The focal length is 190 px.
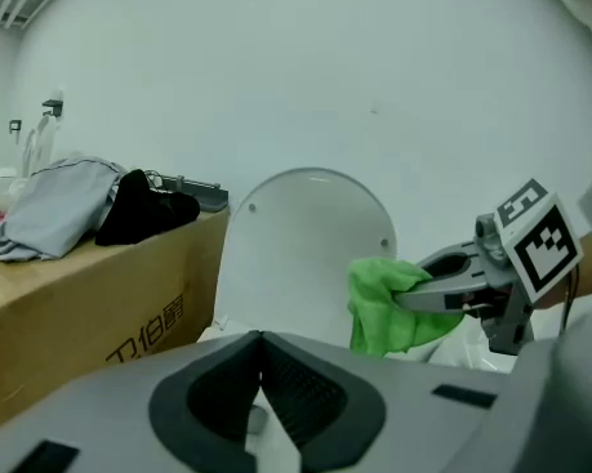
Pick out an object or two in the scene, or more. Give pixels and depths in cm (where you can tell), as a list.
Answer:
- point (259, 348)
- cloth (386, 299): 21.4 cm

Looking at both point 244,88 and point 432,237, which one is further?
point 432,237

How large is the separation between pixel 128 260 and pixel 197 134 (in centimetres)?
52.0

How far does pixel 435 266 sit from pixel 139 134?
95.9 cm

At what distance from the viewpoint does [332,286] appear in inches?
15.82

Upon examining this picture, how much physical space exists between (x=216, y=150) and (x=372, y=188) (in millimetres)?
506

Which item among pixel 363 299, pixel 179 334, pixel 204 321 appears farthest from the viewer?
pixel 204 321

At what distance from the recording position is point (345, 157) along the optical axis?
21.85 inches

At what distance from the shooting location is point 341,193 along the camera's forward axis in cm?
36.8

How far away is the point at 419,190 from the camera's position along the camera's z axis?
0.57m

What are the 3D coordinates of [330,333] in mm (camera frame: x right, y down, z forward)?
(85, 219, 424)

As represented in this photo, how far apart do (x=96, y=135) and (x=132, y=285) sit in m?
0.94

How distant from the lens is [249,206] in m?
0.38

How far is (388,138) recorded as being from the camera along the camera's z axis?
20.96 inches

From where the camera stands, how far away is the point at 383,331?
0.22 meters

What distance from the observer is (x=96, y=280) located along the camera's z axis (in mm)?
167

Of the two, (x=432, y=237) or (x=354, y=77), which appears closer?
(x=354, y=77)

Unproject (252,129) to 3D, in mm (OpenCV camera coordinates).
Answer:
(-126, -335, 547)
